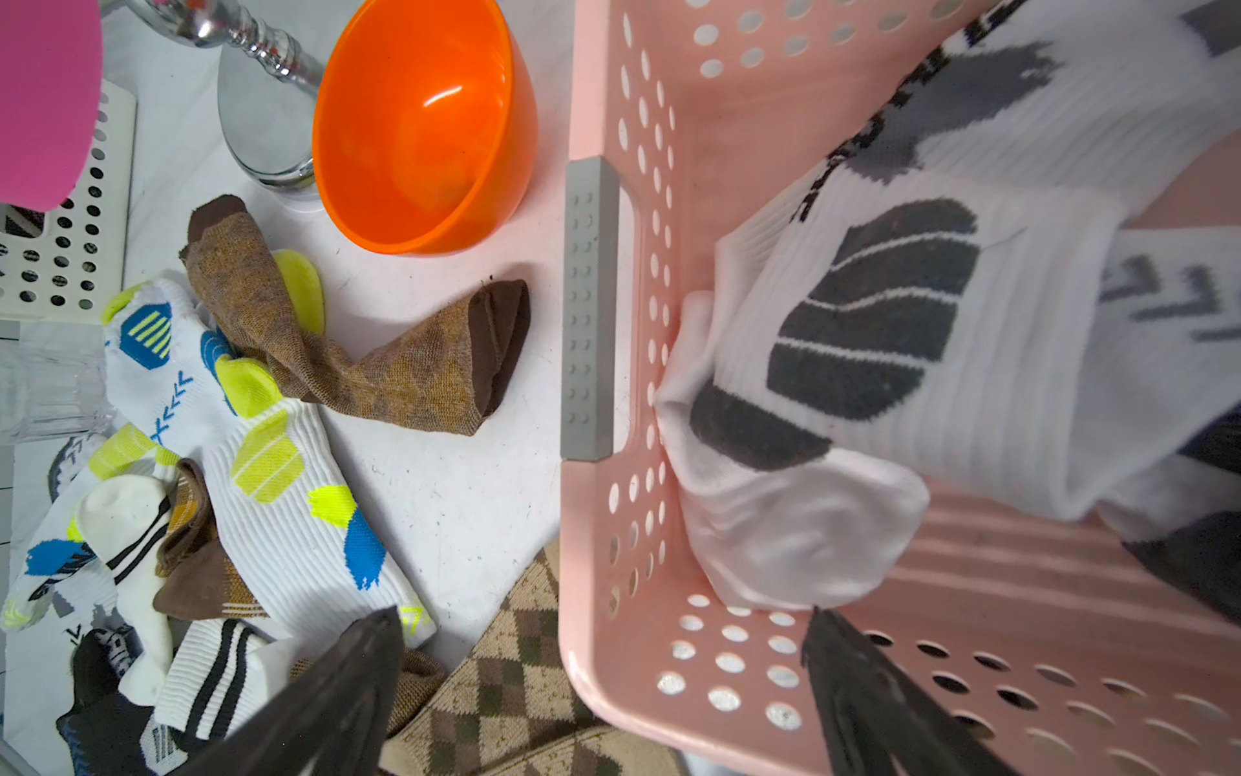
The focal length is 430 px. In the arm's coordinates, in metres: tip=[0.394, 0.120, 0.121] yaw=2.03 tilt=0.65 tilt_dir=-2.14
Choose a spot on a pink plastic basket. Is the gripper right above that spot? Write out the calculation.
Pink plastic basket: at (1083, 667)
Where the gripper would land: (686, 537)
Error right in the image ~ 0.121 m
Error up in the image ~ -0.024 m
Image right, in the arm's axes = (cos(yaw), sin(yaw)) = (cos(2.03), sin(2.03)) = (-0.443, 0.896)
Image up, in the arm's axes = (-sin(yaw), cos(yaw)) = (-0.896, -0.443)
Move = error right * image right + error up * image up = 0.121 * (-0.443, 0.896) + (-0.024) * (-0.896, -0.443) = (-0.032, 0.119) m
Goal = tip + move = (0.394, 0.120) + (-0.032, 0.119) = (0.362, 0.239) m
Length of the move = sqrt((-0.032)**2 + 0.119**2) = 0.123 m
Lined up (within 0.02 m)? 0.123 >= 0.02, so no
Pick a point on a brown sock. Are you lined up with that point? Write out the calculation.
Brown sock: at (433, 381)
Where the gripper would land: (686, 537)
Error right in the image ~ -0.120 m
Error up in the image ~ 0.064 m
Image right, in the arm's axes = (cos(yaw), sin(yaw)) = (cos(2.03), sin(2.03)) = (-0.443, 0.896)
Image up, in the arm's axes = (-sin(yaw), cos(yaw)) = (-0.896, -0.443)
Move = error right * image right + error up * image up = -0.120 * (-0.443, 0.896) + 0.064 * (-0.896, -0.443) = (-0.004, -0.136) m
Goal = tip + move = (0.394, 0.120) + (-0.004, -0.136) = (0.390, -0.016) m
Length of the move = sqrt((-0.004)**2 + (-0.136)**2) = 0.136 m
Lined up (within 0.02 m)? 0.136 >= 0.02, so no
